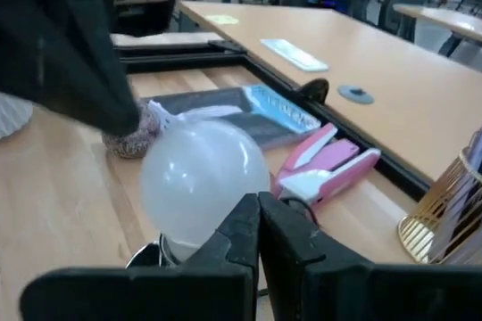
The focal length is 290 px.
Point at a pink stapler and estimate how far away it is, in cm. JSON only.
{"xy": [324, 166], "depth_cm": 31.3}
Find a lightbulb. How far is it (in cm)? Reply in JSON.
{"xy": [205, 168], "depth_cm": 12.0}
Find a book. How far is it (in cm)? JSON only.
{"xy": [274, 120], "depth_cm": 40.3}
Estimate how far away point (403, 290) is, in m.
0.03
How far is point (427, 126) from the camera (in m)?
0.51
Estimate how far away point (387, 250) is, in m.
0.27
